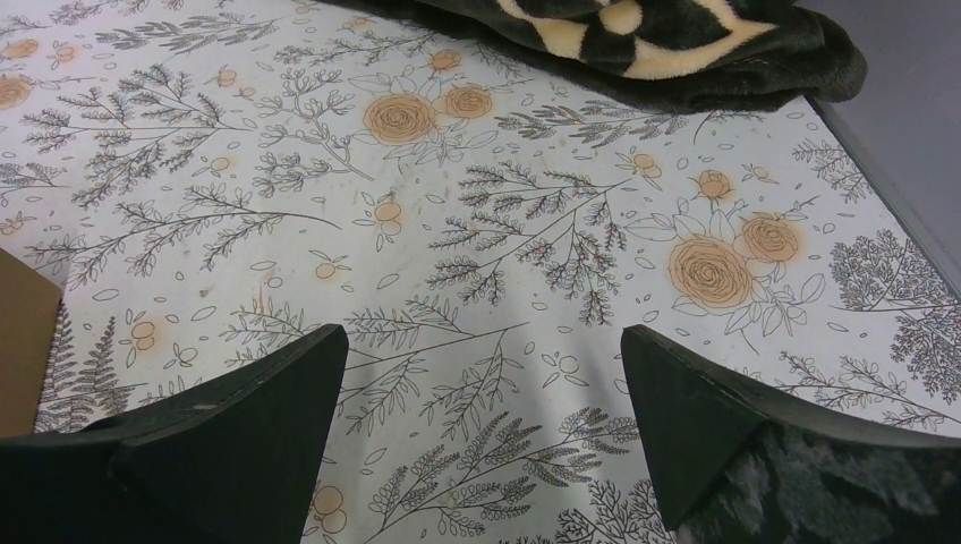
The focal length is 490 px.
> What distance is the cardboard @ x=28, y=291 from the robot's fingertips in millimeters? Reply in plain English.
The gap between the jaw tips and the cardboard @ x=28, y=291 is about 188 millimetres.
